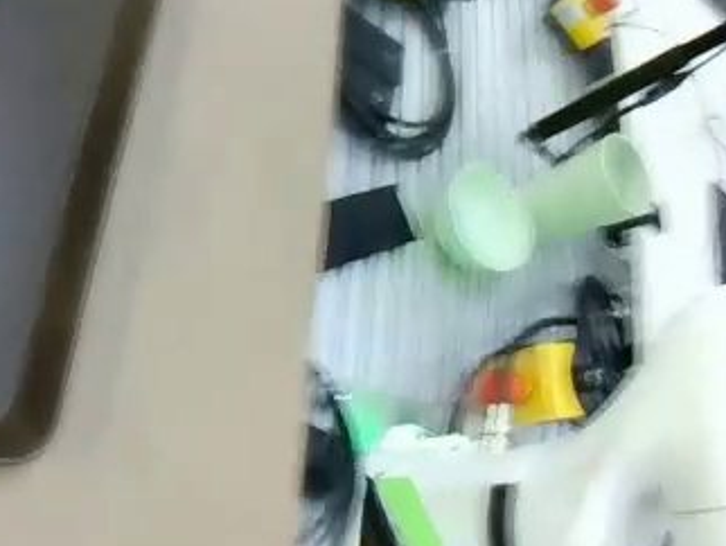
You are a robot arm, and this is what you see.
- farther from camera: the spot at pixel (305, 53) or the spot at pixel (375, 229)?
[A] the spot at pixel (305, 53)
[B] the spot at pixel (375, 229)
- B
- Distance from camera: which is greater, the spot at pixel (19, 244) or the spot at pixel (483, 229)?
[A] the spot at pixel (19, 244)
[B] the spot at pixel (483, 229)
- B
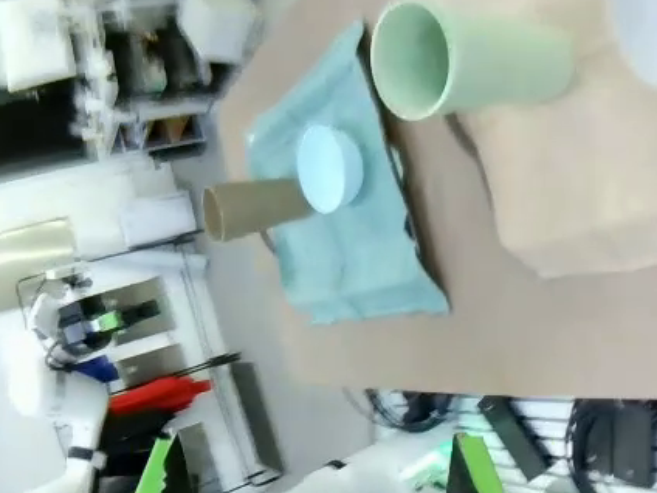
- farther from camera: the spot at pixel (550, 422) or the pale green cup at (467, 62)?
[A] the spot at pixel (550, 422)
[B] the pale green cup at (467, 62)
- A
- Distance from camera: which is greater, the spot at pixel (329, 355) or the spot at pixel (467, 267)?
[A] the spot at pixel (467, 267)
[B] the spot at pixel (329, 355)
- B
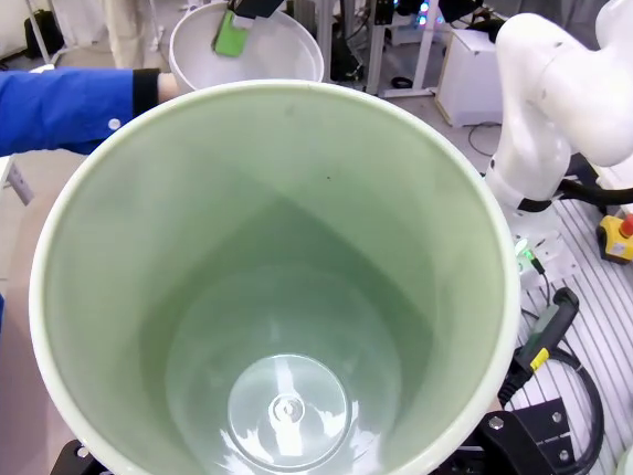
- farther from camera: the spot at pixel (4, 229) or the spot at pixel (474, 102)?
[A] the spot at pixel (474, 102)
[B] the spot at pixel (4, 229)
- A
- Distance from camera: which is greater, the spot at pixel (388, 96) or the spot at pixel (456, 34)?
[A] the spot at pixel (456, 34)
[B] the spot at pixel (388, 96)
- B
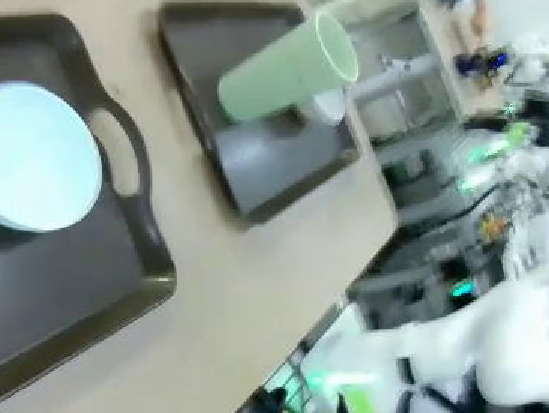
- farther from camera: the spot at pixel (410, 275) or the spot at pixel (309, 195)?
[A] the spot at pixel (309, 195)
[B] the spot at pixel (410, 275)
- B
- Distance from camera: which is greater, the spot at pixel (375, 235) or the spot at pixel (237, 23)?
[A] the spot at pixel (375, 235)
[B] the spot at pixel (237, 23)
- A
